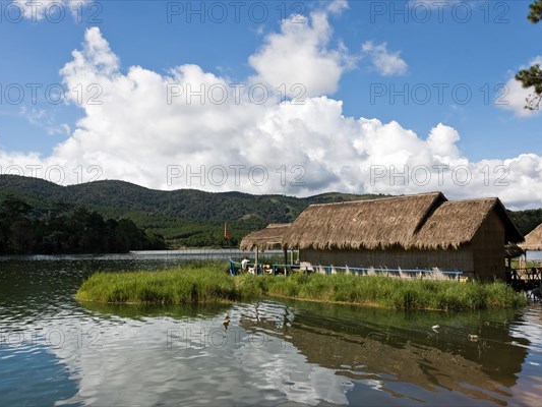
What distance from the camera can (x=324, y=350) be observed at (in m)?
14.4

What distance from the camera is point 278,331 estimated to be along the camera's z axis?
17315 millimetres

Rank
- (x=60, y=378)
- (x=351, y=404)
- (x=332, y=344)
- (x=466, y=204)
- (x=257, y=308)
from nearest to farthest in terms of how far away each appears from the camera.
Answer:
(x=351, y=404), (x=60, y=378), (x=332, y=344), (x=257, y=308), (x=466, y=204)

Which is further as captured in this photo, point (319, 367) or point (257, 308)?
point (257, 308)

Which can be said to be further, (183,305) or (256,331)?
(183,305)

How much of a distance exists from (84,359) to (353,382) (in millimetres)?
7542

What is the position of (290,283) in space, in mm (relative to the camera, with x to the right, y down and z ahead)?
(1108, 4594, 26808)

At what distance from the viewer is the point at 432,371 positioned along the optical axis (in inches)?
472

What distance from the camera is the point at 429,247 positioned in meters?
25.6

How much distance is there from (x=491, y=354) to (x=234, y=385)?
7.76 meters

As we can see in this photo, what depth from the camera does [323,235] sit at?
31.3 meters

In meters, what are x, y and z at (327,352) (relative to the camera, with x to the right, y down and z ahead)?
(1.73, 4.53, 14.20)

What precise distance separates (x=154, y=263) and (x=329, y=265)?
4012 centimetres

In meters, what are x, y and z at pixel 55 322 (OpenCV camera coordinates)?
(-8.91, 4.90, 19.18)

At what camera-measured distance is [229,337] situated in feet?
52.9

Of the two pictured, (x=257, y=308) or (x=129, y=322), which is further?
(x=257, y=308)

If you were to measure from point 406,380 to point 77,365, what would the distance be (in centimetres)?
863

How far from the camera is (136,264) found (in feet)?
205

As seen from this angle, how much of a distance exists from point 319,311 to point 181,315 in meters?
6.26

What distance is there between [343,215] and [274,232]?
22.8ft

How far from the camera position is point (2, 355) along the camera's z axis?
540 inches

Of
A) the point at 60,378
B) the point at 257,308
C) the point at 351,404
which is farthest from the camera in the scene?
the point at 257,308

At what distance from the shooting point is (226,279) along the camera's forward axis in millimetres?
27318
